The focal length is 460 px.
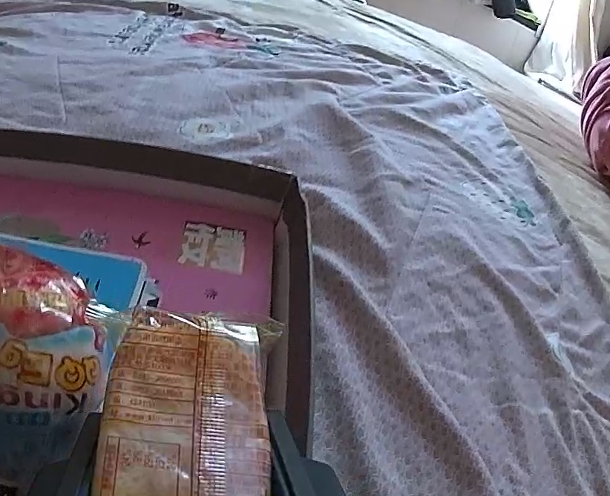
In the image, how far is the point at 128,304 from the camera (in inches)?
7.07

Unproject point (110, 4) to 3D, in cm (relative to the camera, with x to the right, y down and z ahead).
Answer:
(-25.3, -36.5, 55.0)

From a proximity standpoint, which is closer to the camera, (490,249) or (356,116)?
(490,249)

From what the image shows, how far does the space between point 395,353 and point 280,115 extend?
8.23 inches

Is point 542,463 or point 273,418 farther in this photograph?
point 542,463

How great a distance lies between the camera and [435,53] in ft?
3.029

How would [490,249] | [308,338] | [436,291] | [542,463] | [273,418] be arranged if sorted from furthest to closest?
[490,249] → [436,291] → [542,463] → [308,338] → [273,418]

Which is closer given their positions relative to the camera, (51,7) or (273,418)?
(273,418)

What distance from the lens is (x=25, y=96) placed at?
287 millimetres

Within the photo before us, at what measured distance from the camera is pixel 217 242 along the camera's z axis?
8.74 inches

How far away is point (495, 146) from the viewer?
463 millimetres

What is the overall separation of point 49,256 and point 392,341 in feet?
0.535

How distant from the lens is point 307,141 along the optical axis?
31.6cm

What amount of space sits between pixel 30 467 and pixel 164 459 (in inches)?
2.08

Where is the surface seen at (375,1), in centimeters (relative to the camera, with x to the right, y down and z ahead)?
(46.3, -135.6, 225.5)

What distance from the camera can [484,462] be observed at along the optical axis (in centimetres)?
17.1

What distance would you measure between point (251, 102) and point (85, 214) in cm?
17.8

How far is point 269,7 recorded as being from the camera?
833mm

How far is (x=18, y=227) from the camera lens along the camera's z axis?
19.3cm

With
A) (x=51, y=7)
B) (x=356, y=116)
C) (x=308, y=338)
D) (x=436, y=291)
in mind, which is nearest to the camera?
(x=308, y=338)

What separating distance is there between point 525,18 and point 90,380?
117.76 inches

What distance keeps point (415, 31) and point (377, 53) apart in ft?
2.001

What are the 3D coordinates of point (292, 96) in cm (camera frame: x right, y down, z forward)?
(-0.6, -12.9, 37.6)
